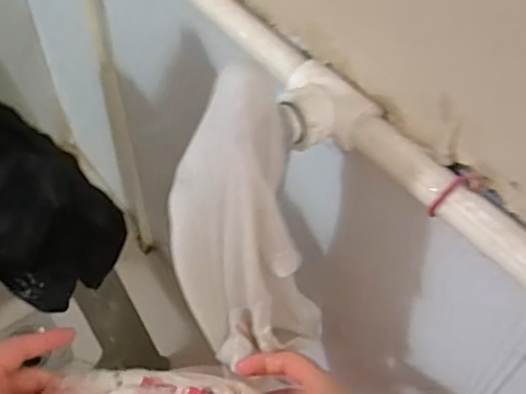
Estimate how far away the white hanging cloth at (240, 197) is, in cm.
40.7
